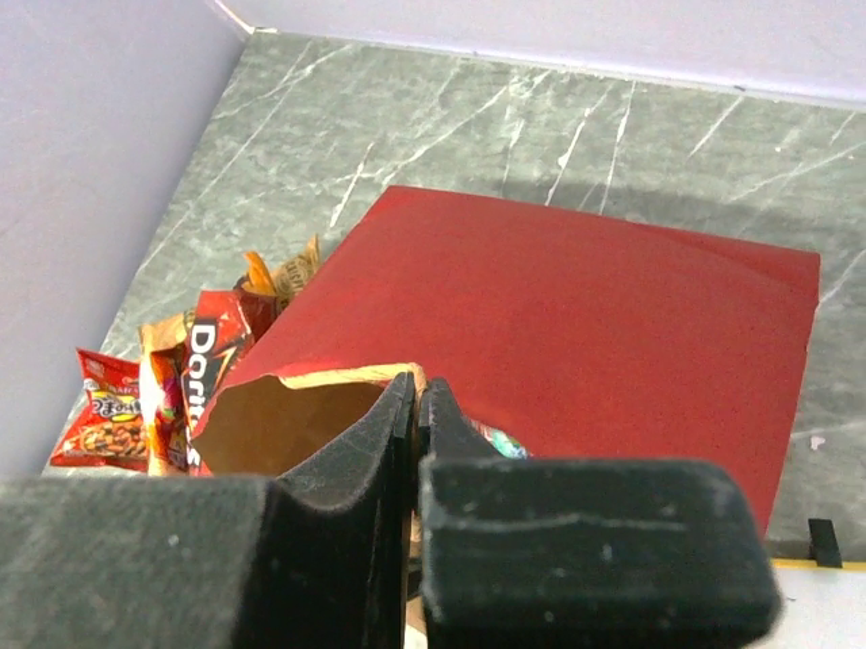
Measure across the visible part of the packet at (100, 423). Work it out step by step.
Physical span ≈ 11.7 cm
Endpoints: (98, 465), (104, 354)
Span in the image = sqrt((104 - 98)^2 + (465 - 354)^2) = 111 px
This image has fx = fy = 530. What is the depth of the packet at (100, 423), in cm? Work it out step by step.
Distance from the camera = focal length * physical span / span in the image = 530 * 11.7 / 111 = 55.9 cm
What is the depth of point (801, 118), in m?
0.423
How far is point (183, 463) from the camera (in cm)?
48.7
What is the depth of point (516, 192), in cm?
51.0
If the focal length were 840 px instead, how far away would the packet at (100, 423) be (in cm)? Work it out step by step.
Distance from the camera = focal length * physical span / span in the image = 840 * 11.7 / 111 = 88.5 cm
